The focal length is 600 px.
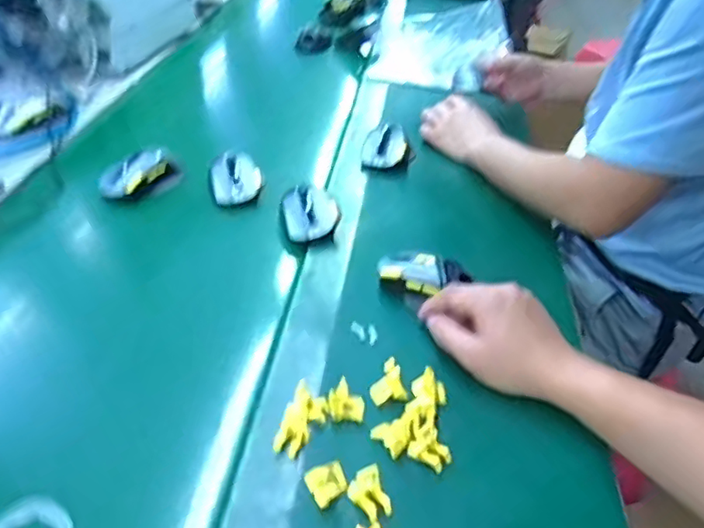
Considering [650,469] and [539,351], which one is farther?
[539,351]

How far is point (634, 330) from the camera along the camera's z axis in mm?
816

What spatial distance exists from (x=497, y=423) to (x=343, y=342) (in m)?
0.170

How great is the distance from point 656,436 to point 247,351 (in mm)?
504

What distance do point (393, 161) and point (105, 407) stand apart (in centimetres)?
48.4

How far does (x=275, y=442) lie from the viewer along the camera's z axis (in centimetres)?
48.1

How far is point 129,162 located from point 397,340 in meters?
0.440

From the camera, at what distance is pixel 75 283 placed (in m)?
0.751

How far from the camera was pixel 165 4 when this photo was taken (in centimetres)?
114.3

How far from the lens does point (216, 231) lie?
0.800m

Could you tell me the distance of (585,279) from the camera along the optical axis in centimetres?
82.9

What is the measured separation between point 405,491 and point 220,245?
17.63 inches

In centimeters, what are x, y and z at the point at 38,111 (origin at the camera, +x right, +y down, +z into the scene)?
(-45.3, -22.0, 87.8)

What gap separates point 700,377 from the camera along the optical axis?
1481mm

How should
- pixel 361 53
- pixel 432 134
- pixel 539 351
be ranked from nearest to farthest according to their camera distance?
pixel 539 351
pixel 432 134
pixel 361 53

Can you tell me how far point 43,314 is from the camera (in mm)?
722

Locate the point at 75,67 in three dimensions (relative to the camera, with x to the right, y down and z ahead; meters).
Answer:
(-0.452, -0.321, 0.994)

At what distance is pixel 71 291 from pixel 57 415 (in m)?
0.150

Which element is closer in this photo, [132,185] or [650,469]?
[650,469]

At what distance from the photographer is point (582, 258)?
83.7cm

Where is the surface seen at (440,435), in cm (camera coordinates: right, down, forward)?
(7.4, 14.4, 50.0)

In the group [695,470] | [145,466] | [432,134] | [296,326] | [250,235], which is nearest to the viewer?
[695,470]

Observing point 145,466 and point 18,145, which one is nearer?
point 145,466
